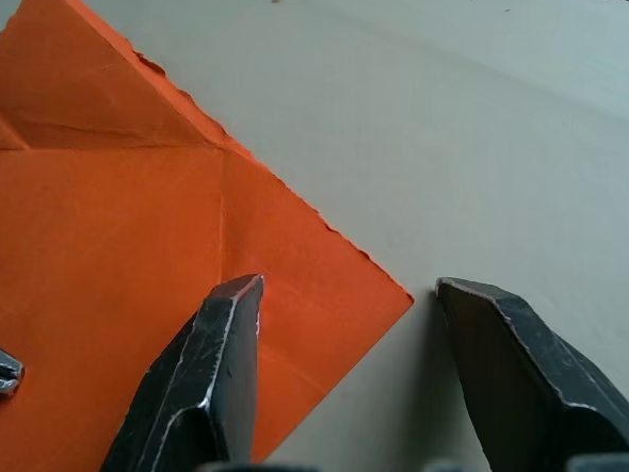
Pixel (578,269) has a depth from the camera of 107mm.
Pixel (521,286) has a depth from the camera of 107mm.
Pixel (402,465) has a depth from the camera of 90mm.
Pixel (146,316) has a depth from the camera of 103mm.
